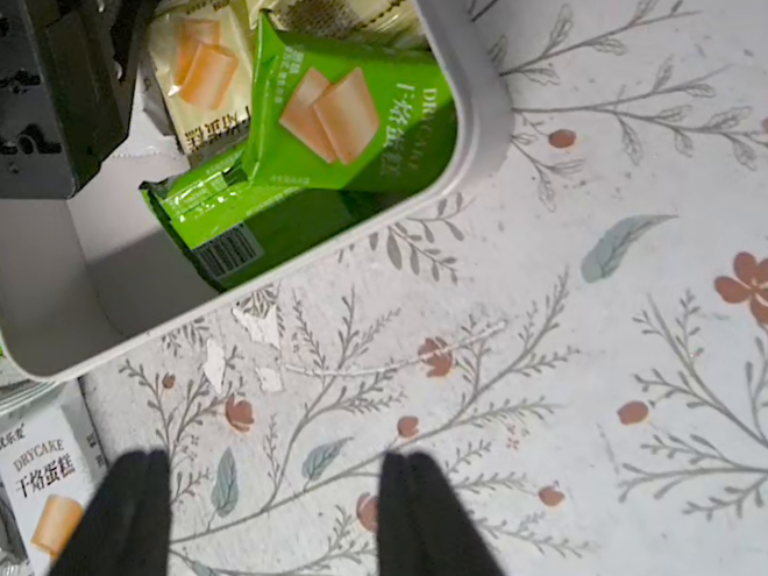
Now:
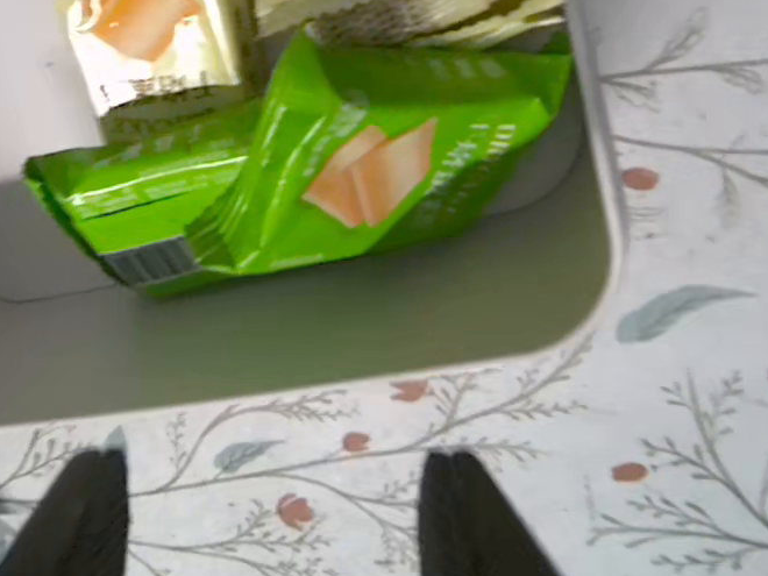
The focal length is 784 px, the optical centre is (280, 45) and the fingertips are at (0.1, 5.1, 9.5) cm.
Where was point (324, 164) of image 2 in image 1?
[289, 97]
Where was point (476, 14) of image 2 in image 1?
[383, 10]
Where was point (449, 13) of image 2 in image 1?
[368, 13]
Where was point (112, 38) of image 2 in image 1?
[191, 98]
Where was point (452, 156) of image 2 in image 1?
[395, 113]
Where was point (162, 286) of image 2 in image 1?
[235, 277]
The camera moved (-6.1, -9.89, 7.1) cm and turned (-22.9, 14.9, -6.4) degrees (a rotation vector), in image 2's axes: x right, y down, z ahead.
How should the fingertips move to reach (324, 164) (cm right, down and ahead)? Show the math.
Same point in image 1: (289, 97)
Lens distortion: small
Corrected for the turn = (289, 97) rotated by (22.9, -14.9, 6.4) degrees = (85, -243)
Disparity in y = -243 − 164 = -407 px
Pixels from centre = -243 − 45 = -288 px
Depth = (focal length × move down − pixels from centre × move ahead) / disparity = (784 × (-9.89) − (-288) × 7.1) / (-407) = (-7753.76 − (-2044.8)) / (-407) = -5708.96 / (-407) = 14.0 cm
Right of the camera = (x − centre x) × depth / focal length = (324 − 280) × 14.0 / 784 = 0.8 cm
Down from the camera = (y − centre y) × depth / focal length = (164 − 45) × 14.0 / 784 = 2.1 cm
Offset = (right, down, depth) − fingertips = (0.8, 2.1, 14.0) − (0.1, 5.1, 9.5) = (0.7, -3.0, 4.5) cm
Would the fingertips close on that exact spot? no
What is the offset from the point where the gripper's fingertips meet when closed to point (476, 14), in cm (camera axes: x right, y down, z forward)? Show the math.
Same point in image 1: (383, 10)
Lens distortion: small
Corrected for the turn = (383, 10) rotated by (22.9, -14.9, 6.4) degrees = (198, -328)
Disparity in y = -328 − 14 = -342 px
Pixels from centre = -328 − 45 = -373 px
Depth = (focal length × move down − pixels from centre × move ahead) / disparity = (784 × (-9.89) − (-373) × 7.1) / (-342) = (-7753.76 − (-2648.3)) / (-342) = -5105.46 / (-342) = 14.9 cm
Right of the camera = (x − centre x) × depth / focal length = (476 − 280) × 14.9 / 784 = 3.7 cm
Down from the camera = (y − centre y) × depth / focal length = (14 − 45) × 14.9 / 784 = -0.6 cm
Offset = (right, down, depth) − fingertips = (3.7, -0.6, 14.9) − (0.1, 5.1, 9.5) = (3.6, -5.7, 5.4) cm
Would the fingertips close on that exact spot? no
